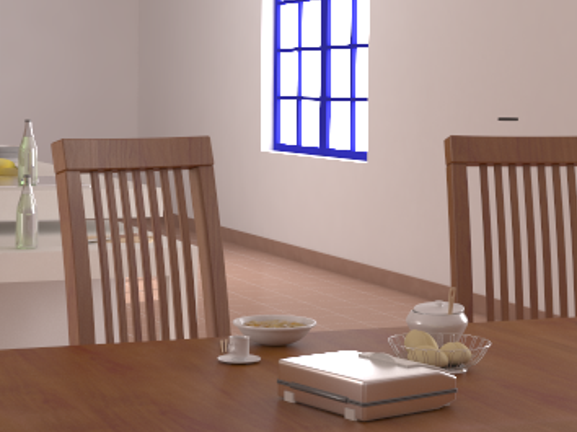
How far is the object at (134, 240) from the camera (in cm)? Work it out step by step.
Opposite edges: (88, 240), (149, 239)
True span: about 20.3 cm
Span in pixels = sqrt((149 - 88)^2 + (240 - 239)^2) = 61 px
Focal length: about 1450 px
Depth = focal length * true span / span in pixels = 1450 * 20.3 / 61 = 482.5 cm
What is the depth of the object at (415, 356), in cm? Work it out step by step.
Opposite edges: (387, 342), (491, 344)
True span: about 15.4 cm
Span in pixels = sqrt((491 - 387)^2 + (344 - 342)^2) = 104 px
Depth = focal length * true span / span in pixels = 1450 * 15.4 / 104 = 214.7 cm
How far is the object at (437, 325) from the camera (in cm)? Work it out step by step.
Opposite edges: (405, 322), (468, 322)
True span: about 9.8 cm
Span in pixels = 468 - 405 = 63 px
Depth = focal length * true span / span in pixels = 1450 * 9.8 / 63 = 225.6 cm
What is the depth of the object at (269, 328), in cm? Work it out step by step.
Opposite edges: (232, 325), (315, 325)
True span: about 13.4 cm
Span in pixels = 315 - 232 = 83 px
Depth = focal length * true span / span in pixels = 1450 * 13.4 / 83 = 234.1 cm
